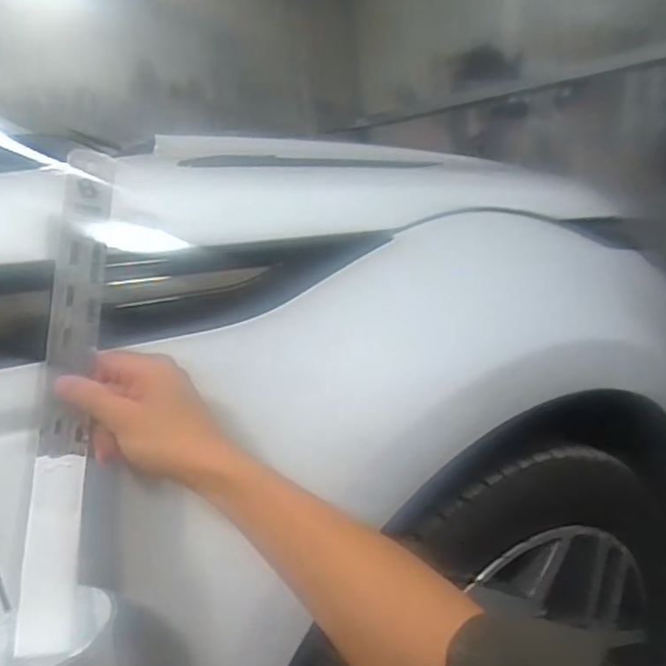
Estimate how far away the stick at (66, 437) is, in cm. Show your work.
Edges: (95, 152), (44, 658)
Actual size ≈ 35.3 cm
Size in the image = sqrt((95 - 44)^2 + (658 - 152)^2) = 509 px
Focal length ≈ 610 px
Distance from the camera = focal length * actual size / size in the image = 610 * 35.3 / 509 = 42.3 cm
